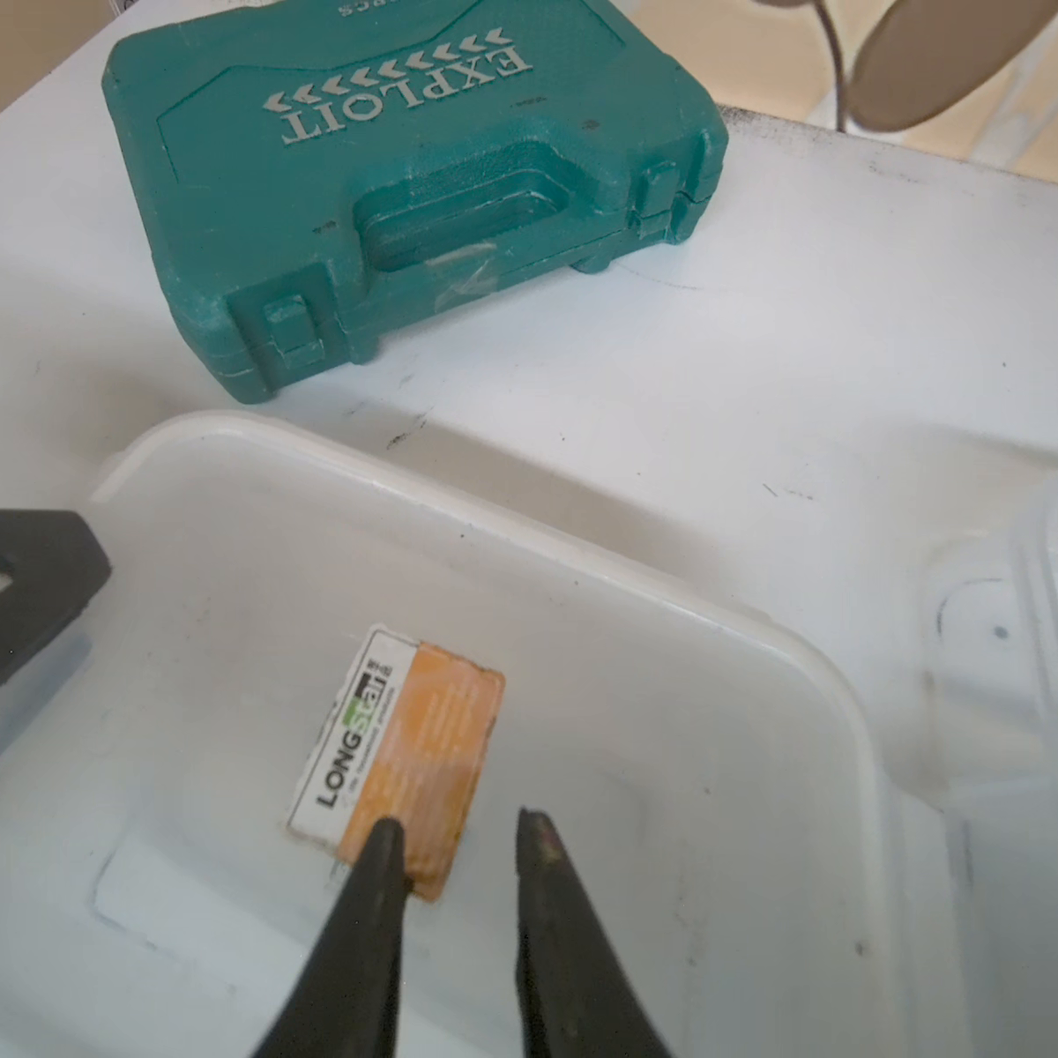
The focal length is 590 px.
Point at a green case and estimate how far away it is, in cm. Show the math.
Pixel: (380, 160)
Opposite edges: (148, 236), (651, 44)
Apparent size = sqrt((651 - 148)**2 + (236 - 44)**2) = 538 px
Actual size ~ 24.5 cm
Distance = focal length * actual size / apparent size = 590 * 24.5 / 538 = 26.9 cm
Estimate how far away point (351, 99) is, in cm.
26.6
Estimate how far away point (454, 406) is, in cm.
25.8
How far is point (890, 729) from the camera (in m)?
0.196
